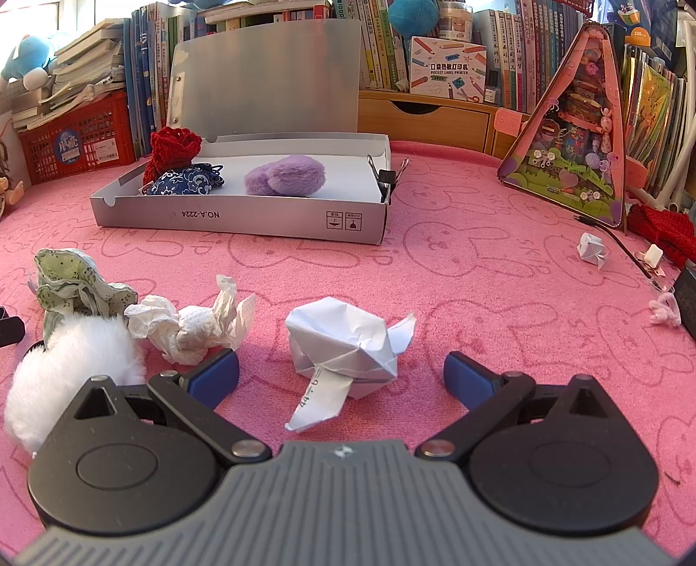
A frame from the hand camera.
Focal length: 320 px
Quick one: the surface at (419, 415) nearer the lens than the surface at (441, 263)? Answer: Yes.
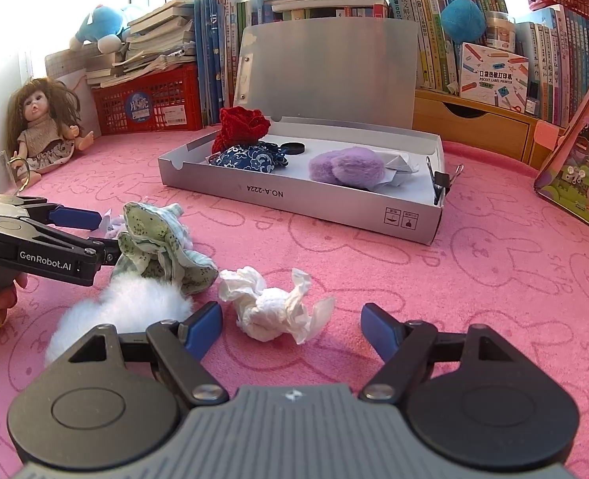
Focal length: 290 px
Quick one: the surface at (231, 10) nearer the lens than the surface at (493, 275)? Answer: No.
